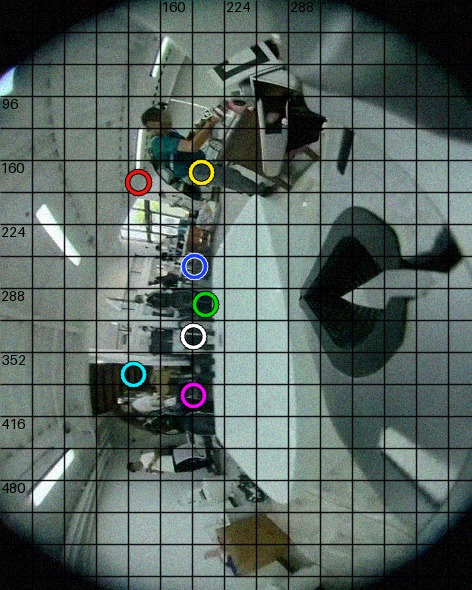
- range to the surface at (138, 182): 3.24 metres
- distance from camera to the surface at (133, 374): 3.26 metres
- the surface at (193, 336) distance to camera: 2.54 metres
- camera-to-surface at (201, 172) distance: 1.13 metres
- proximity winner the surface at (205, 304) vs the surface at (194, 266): the surface at (205, 304)
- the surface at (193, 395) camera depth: 2.49 metres
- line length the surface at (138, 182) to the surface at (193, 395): 6.27 metres
